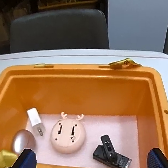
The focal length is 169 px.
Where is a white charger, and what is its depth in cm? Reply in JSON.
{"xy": [34, 121], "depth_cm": 33.8}
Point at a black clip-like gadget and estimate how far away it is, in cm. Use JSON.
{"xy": [110, 156], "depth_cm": 28.4}
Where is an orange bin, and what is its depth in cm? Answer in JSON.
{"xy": [159, 93], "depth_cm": 24.7}
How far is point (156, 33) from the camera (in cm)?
87.4
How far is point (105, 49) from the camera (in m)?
0.561
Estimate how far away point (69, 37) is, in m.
0.579
